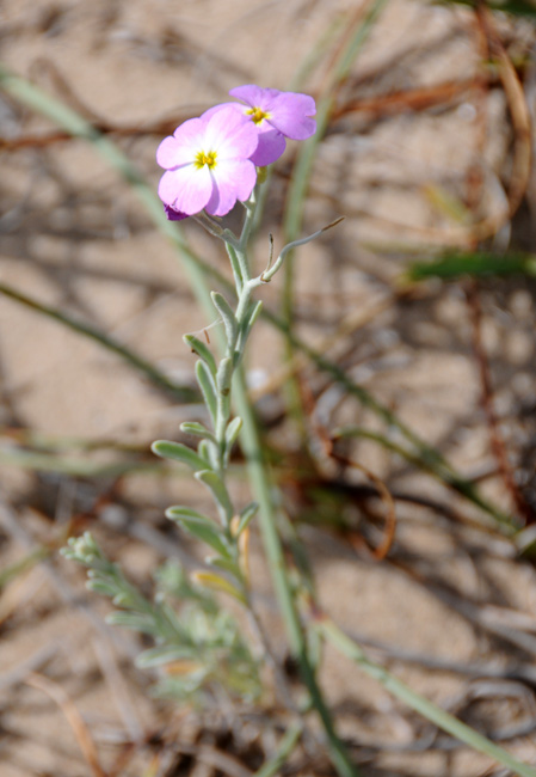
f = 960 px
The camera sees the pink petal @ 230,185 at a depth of 16 cm.
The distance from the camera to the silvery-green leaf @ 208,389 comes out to 19 cm.
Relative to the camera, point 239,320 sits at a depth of 17 cm.
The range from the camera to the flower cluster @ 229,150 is 16 cm.
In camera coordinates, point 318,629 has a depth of 27 cm.
